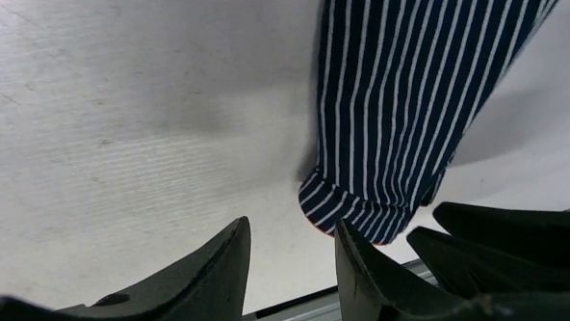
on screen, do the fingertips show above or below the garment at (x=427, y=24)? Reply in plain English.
In the picture, the fingertips are below the garment at (x=427, y=24).
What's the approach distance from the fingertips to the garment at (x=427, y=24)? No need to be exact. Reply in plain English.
About 7cm.
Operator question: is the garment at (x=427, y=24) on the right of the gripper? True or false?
True.
